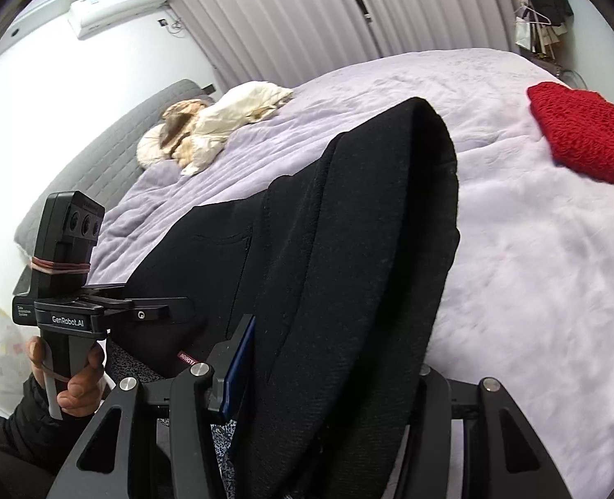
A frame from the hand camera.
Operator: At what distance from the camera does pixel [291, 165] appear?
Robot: 0.484 metres.
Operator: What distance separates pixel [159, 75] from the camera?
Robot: 1.365 metres.
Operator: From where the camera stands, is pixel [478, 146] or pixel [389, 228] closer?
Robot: Pixel [389, 228].
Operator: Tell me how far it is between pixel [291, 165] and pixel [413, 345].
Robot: 0.467 metres.
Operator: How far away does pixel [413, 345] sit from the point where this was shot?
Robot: 0.064 metres.
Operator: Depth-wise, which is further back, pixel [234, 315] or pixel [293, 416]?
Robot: Pixel [234, 315].
